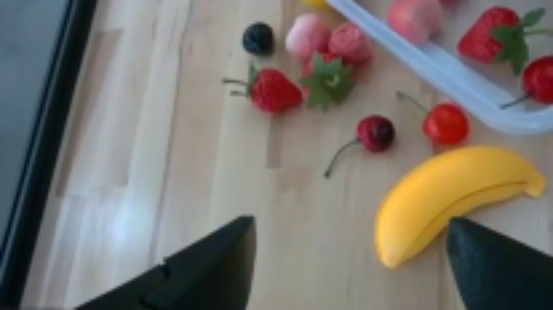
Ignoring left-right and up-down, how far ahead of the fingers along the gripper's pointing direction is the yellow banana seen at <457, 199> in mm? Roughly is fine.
Around 82 millimetres forward.
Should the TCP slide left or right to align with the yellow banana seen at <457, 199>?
Going by the photo, right.
